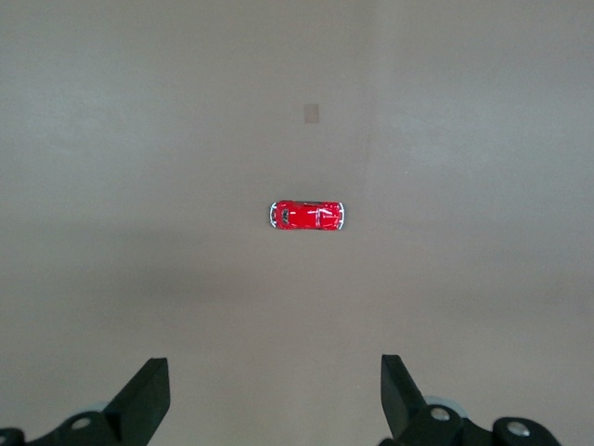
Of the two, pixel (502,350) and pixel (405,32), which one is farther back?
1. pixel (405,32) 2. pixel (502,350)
2
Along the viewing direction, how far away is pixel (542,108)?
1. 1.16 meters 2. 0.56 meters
2
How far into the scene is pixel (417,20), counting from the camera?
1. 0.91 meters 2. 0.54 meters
2
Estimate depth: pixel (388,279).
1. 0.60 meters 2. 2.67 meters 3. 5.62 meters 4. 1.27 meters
1
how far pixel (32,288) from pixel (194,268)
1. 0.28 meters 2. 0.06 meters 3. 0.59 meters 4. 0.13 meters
1
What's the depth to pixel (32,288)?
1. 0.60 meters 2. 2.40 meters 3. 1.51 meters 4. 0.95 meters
1
